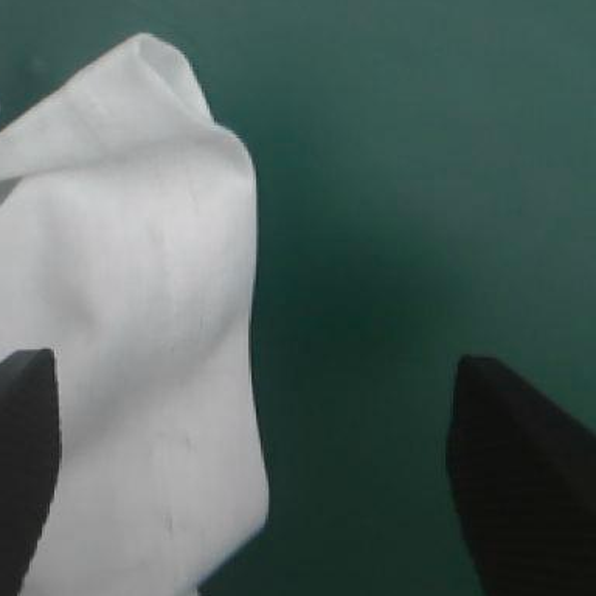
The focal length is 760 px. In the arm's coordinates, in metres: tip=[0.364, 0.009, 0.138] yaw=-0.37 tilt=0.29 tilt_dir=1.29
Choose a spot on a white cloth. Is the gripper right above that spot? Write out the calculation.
White cloth: at (90, 238)
Where the gripper would land: (259, 324)
Gap right in the image ≈ -0.037 m
Gap up in the image ≈ 0.022 m
Image right, in the arm's axes = (cos(yaw), sin(yaw)) = (cos(-0.37), sin(-0.37)) = (0.932, -0.362)
Image up, in the arm's axes = (-sin(yaw), cos(yaw)) = (0.362, 0.932)
Move = gap right · image right + gap up · image up = -0.037 · (0.932, -0.362) + 0.022 · (0.362, 0.932) = (-0.027, 0.034) m
Target = tip + move = (0.364, 0.009) + (-0.027, 0.034) = (0.337, 0.043) m
Length of the move = √((-0.027)² + 0.034²) = 0.043 m
Lined up (within 0.02 m)? 0.043 ≥ 0.02, so no
